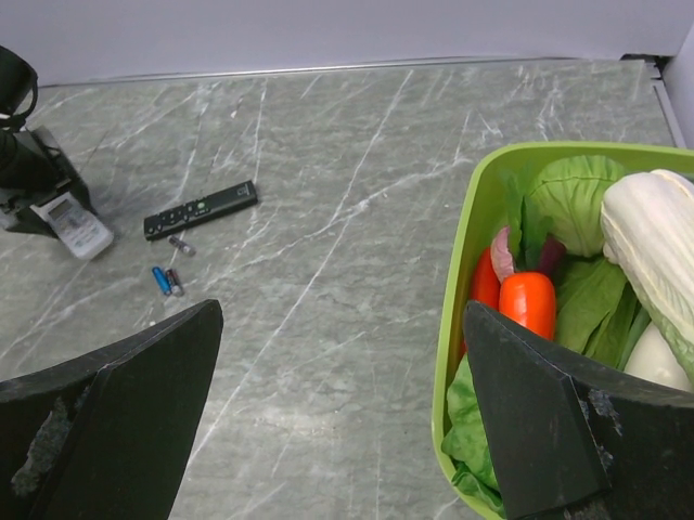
Give an estimate of the distance between pixel (157, 454) and the green basket near (453, 293). Give it in inches. Digits only. 11.4
Give an estimate of the distance between pixel (464, 100) and pixel (136, 350). Give it in inches. Digits only. 23.8
Give an estimate of the distance between pixel (184, 184) and pixel (656, 23). Give it in inches. Digits only. 27.1
Give an estimate of the distance between pixel (222, 160) and pixel (425, 368). Give it in inches. Digits only. 16.3
Which one is closer up, pixel (184, 184) or the green basket near (453, 293)? green basket near (453, 293)
Depth to pixel (425, 368), please. Give it in inches. Digits only. 16.2
How far does the camera sit from pixel (136, 350) in inches? Digits only. 3.8
depth from camera for pixel (222, 160)
Give it in inches. Digits only. 24.3
